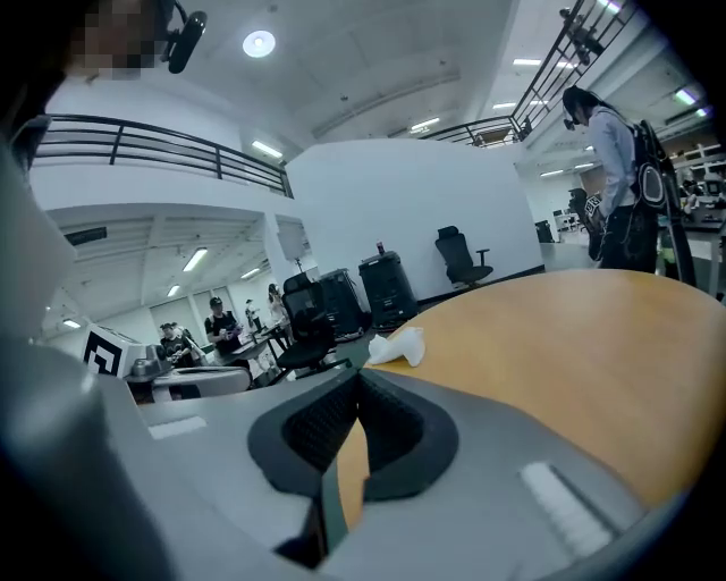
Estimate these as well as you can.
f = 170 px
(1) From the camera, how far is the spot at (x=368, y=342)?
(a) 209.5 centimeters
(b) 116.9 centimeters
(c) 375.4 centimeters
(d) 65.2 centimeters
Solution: a
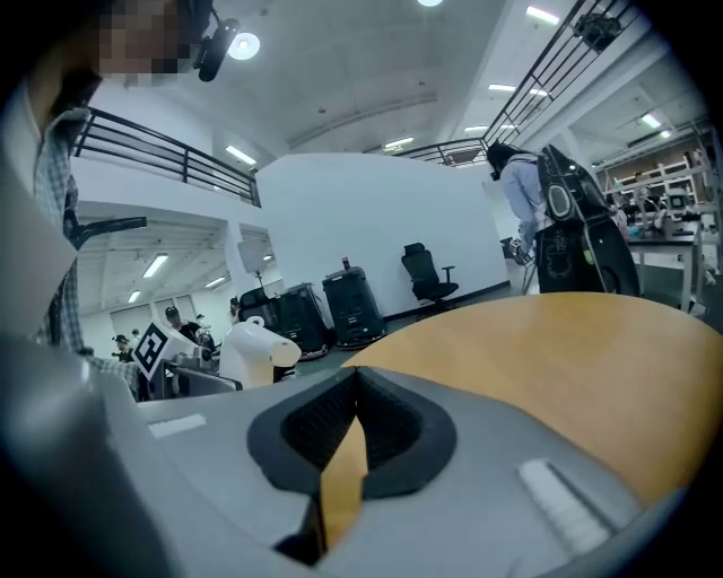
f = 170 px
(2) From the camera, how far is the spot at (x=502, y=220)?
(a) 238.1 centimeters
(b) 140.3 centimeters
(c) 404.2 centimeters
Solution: c
